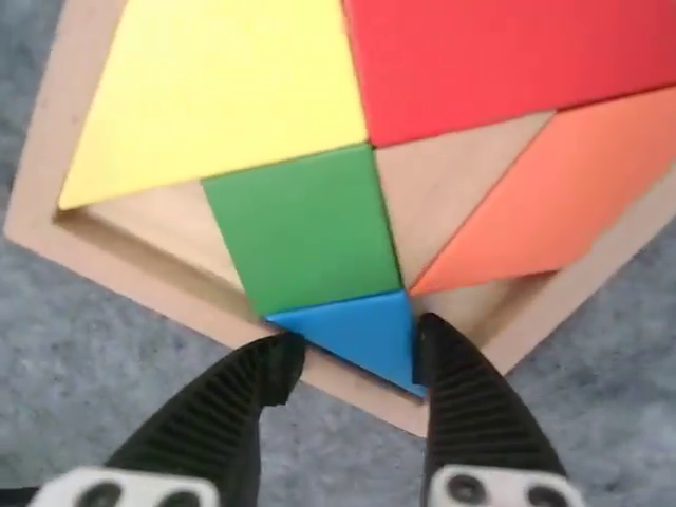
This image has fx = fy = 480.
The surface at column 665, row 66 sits 9.6cm from the camera.
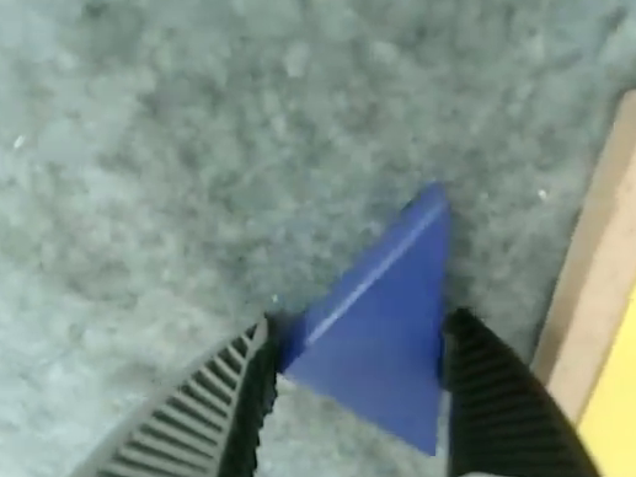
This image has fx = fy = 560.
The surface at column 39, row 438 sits 14.7cm from the camera.
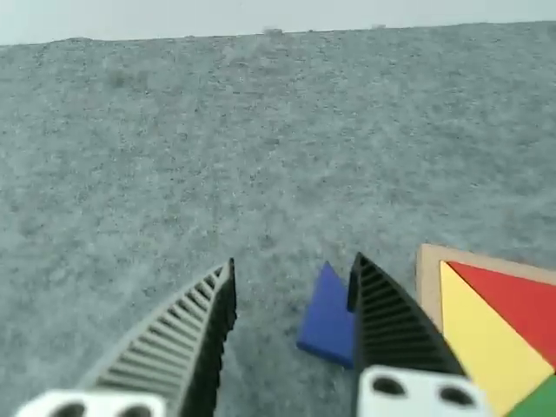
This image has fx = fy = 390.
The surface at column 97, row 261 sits 20.0cm from the camera.
